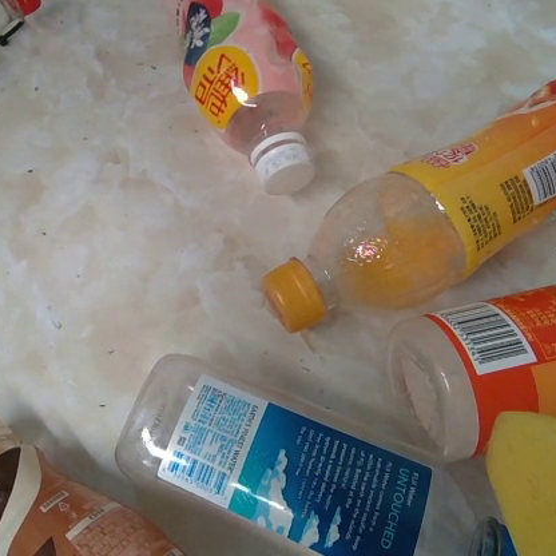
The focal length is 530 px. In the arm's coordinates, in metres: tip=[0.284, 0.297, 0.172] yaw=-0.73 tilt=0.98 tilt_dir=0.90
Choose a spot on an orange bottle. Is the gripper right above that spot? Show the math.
Orange bottle: pixel (495, 189)
Spot straight below the gripper: (254, 491)
Gap right in the picture: about 0.109 m
Gap up in the picture: about 0.119 m
Picture right, in the arm's axes = (cos(yaw), sin(yaw)) = (cos(-0.73), sin(-0.73)) = (0.745, -0.667)
Picture up, in the arm's axes = (-sin(yaw), cos(yaw)) = (0.667, 0.745)
Move = gap right * picture right + gap up * picture up = 0.109 * (0.745, -0.667) + 0.119 * (0.667, 0.745) = (0.161, 0.016) m
Target = tip + move = (0.284, 0.297) + (0.161, 0.016) = (0.445, 0.313) m
Distance to move = sqrt(0.161^2 + 0.016^2) = 0.162 m
Lined up (within 0.02 m)? 0.162 >= 0.02, so no
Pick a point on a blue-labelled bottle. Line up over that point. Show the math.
Blue-labelled bottle: pixel (294, 463)
Spot straight below the gripper: (254, 491)
Gap right in the picture: about 0.015 m
Gap up in the picture: about 0.009 m
Picture right, in the arm's axes = (cos(yaw), sin(yaw)) = (cos(-0.73), sin(-0.73)) = (0.745, -0.667)
Picture up, in the arm's axes = (-sin(yaw), cos(yaw)) = (0.667, 0.745)
Move = gap right * picture right + gap up * picture up = 0.015 * (0.745, -0.667) + 0.009 * (0.667, 0.745) = (0.017, -0.003) m
Target = tip + move = (0.284, 0.297) + (0.017, -0.003) = (0.301, 0.294) m
Distance to move = sqrt(0.017^2 + (-0.003)^2) = 0.017 m
Lined up already (within 0.02 m)? 0.017 < 0.02, so yes
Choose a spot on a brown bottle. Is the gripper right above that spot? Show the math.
Brown bottle: pixel (55, 517)
Spot straight below the gripper: (254, 491)
Gap right in the picture: about -0.074 m
Gap up in the picture: about -0.007 m
Picture right, in the arm's axes = (cos(yaw), sin(yaw)) = (cos(-0.73), sin(-0.73)) = (0.745, -0.667)
Picture up, in the arm's axes = (-sin(yaw), cos(yaw)) = (0.667, 0.745)
Move = gap right * picture right + gap up * picture up = -0.074 * (0.745, -0.667) + (-0.007) * (0.667, 0.745) = (-0.060, 0.044) m
Target = tip + move = (0.284, 0.297) + (-0.060, 0.044) = (0.224, 0.341) m
Distance to move = sqrt((-0.060)^2 + 0.044^2) = 0.074 m
Lined up (within 0.02 m)? 0.074 >= 0.02, so no
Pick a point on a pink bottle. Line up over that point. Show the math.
Pink bottle: pixel (234, 48)
Spot straight below the gripper: (254, 491)
Gap right in the picture: about -0.005 m
Gap up in the picture: about 0.209 m
Picture right, in the arm's axes = (cos(yaw), sin(yaw)) = (cos(-0.73), sin(-0.73)) = (0.745, -0.667)
Picture up, in the arm's axes = (-sin(yaw), cos(yaw)) = (0.667, 0.745)
Move = gap right * picture right + gap up * picture up = -0.005 * (0.745, -0.667) + 0.209 * (0.667, 0.745) = (0.136, 0.159) m
Target = tip + move = (0.284, 0.297) + (0.136, 0.159) = (0.420, 0.456) m
Distance to move = sqrt(0.136^2 + 0.159^2) = 0.209 m
Lined up already (within 0.02 m)? 0.209 >= 0.02, so no
